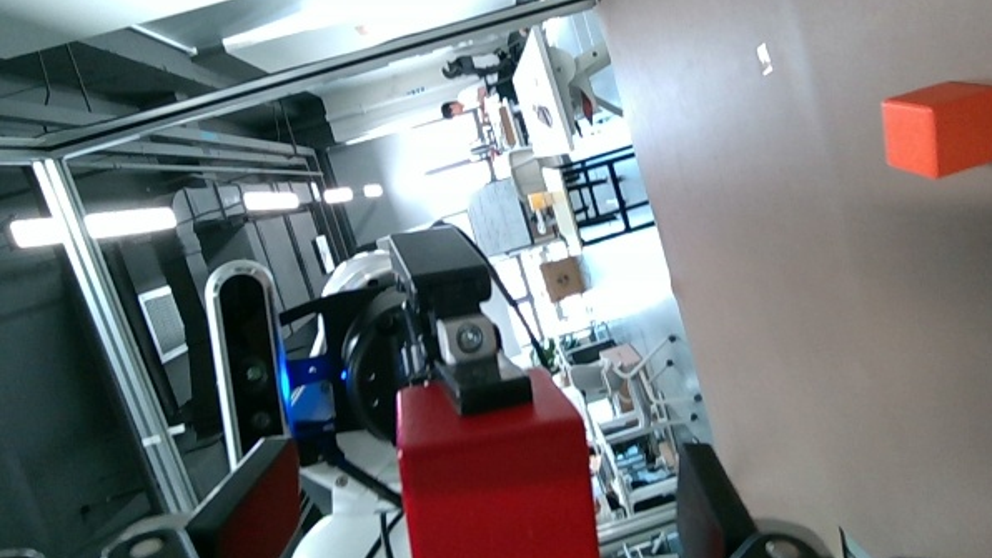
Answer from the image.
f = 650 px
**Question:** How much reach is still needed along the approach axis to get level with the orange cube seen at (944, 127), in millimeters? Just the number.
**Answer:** 251

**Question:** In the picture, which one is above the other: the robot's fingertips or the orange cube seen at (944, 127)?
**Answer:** the orange cube seen at (944, 127)

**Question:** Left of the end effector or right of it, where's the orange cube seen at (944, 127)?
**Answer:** right

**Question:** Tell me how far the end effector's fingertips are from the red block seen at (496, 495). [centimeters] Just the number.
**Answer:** 1

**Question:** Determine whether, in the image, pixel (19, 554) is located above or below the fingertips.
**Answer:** below

